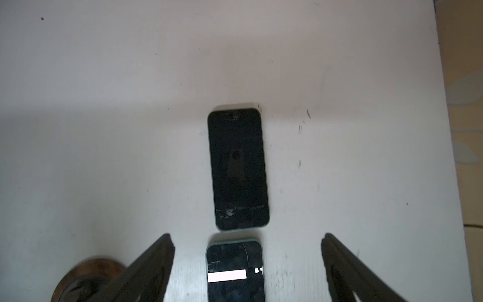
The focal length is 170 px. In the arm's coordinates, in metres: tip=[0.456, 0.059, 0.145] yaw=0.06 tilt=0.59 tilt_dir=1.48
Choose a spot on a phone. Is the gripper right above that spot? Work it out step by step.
Phone: at (240, 195)
Spot straight below the gripper: (235, 200)
Offset right in the image ≈ 0.006 m
Offset up in the image ≈ 0.006 m
Image right, in the arm's axes = (cos(yaw), sin(yaw)) = (cos(0.06), sin(0.06)) = (0.998, 0.060)
Image up, in the arm's axes = (-sin(yaw), cos(yaw)) = (-0.060, 0.998)
Move = offset right × image right + offset up × image up = 0.006 × (0.998, 0.060) + 0.006 × (-0.060, 0.998) = (0.006, 0.006) m
Target = tip + move = (0.456, 0.059) + (0.006, 0.006) = (0.462, 0.065) m
Distance to move = √(0.006² + 0.006²) = 0.008 m
Lined up (within 0.02 m)? 0.008 < 0.02, so yes
